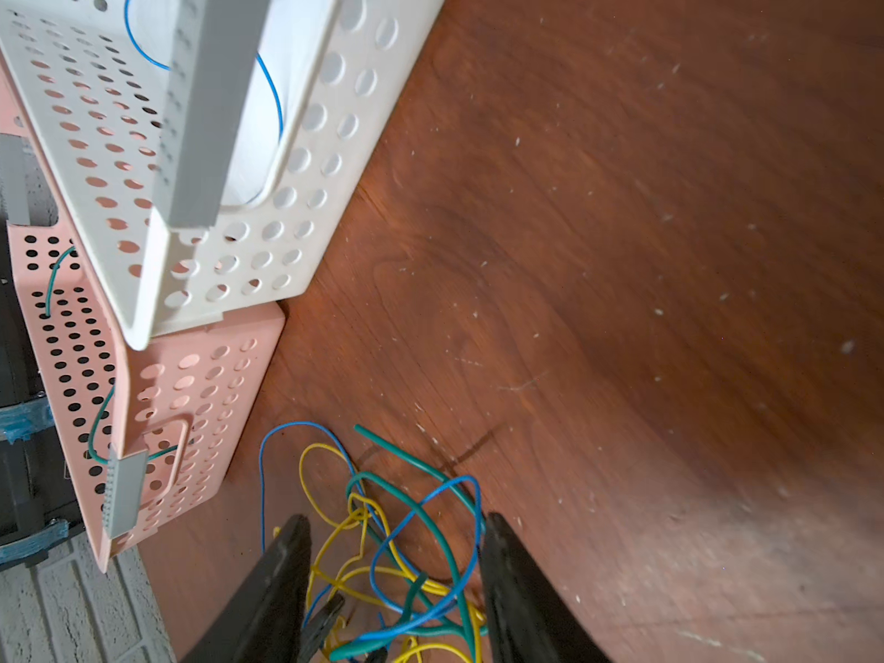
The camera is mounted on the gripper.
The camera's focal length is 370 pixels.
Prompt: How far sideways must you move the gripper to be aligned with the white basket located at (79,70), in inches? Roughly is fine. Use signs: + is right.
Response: -8

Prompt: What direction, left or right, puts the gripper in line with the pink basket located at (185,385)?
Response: left

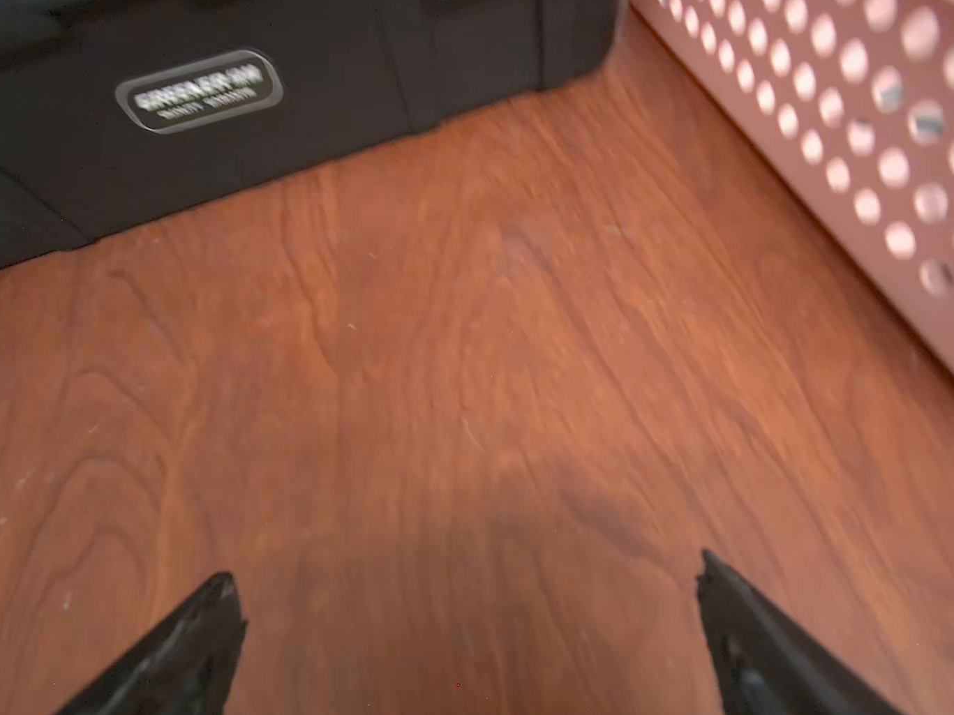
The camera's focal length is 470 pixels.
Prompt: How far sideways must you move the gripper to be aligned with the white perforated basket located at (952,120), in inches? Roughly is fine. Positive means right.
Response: +5

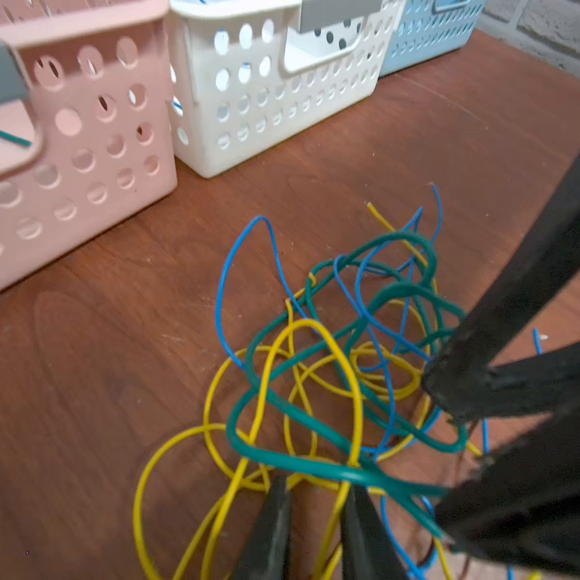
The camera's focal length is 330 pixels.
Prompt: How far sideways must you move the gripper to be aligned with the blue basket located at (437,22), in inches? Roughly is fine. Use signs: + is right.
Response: +5

